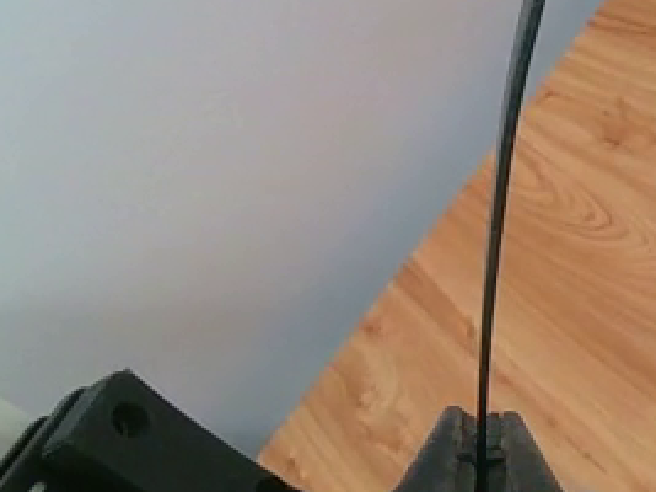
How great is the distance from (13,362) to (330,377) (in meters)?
0.229

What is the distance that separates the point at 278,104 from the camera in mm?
722

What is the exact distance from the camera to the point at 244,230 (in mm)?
752

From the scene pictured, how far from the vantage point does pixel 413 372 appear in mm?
687

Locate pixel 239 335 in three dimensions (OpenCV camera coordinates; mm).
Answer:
(-69, 73, 786)

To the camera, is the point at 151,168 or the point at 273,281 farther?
the point at 273,281

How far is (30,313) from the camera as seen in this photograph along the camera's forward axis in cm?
72.2

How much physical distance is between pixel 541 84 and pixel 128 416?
23.58 inches

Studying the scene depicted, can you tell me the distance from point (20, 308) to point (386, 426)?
10.71 inches

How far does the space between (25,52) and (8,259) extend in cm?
14.3

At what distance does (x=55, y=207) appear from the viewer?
0.698 m

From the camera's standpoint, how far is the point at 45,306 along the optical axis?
72.3 cm

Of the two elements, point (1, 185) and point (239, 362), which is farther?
point (239, 362)

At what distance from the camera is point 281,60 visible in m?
0.710

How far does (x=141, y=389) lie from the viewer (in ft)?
0.656

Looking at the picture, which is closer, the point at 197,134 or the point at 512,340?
the point at 512,340

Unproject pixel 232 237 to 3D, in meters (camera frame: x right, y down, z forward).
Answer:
(-0.070, -0.006, 0.751)

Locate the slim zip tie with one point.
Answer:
[509,126]
